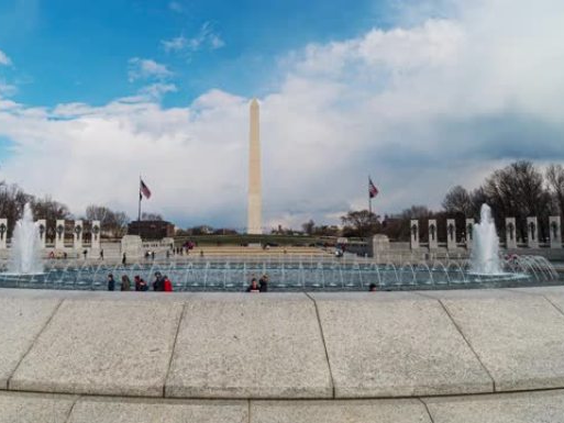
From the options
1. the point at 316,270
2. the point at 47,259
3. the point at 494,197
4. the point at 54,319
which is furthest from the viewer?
the point at 494,197

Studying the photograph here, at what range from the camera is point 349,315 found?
4.77 meters

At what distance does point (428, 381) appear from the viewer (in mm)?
4204

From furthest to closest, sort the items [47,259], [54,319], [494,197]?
[494,197] → [47,259] → [54,319]

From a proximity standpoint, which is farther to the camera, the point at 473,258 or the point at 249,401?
the point at 473,258

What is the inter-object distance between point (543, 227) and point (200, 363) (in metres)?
75.2

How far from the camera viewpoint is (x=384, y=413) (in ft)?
12.7

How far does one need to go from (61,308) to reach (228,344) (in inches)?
77.4

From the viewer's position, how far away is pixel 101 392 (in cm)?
400

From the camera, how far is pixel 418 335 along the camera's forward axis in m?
4.68

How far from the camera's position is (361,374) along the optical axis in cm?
424

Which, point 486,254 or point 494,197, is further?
point 494,197

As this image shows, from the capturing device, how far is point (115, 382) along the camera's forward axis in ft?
13.2

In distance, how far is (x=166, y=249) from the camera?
171ft

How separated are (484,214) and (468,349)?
1284 inches

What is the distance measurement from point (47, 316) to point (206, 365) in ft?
6.29

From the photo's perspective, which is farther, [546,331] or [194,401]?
[546,331]

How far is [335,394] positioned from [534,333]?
240 cm

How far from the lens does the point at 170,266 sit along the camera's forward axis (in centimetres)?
3019

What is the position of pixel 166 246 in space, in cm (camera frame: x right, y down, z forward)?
(-1526, 465, 5772)

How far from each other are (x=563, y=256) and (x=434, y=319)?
149ft

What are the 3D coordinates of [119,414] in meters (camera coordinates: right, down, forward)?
(-1.38, 1.73, 3.70)

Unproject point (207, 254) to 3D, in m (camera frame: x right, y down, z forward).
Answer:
(-8.16, 4.67, 47.80)
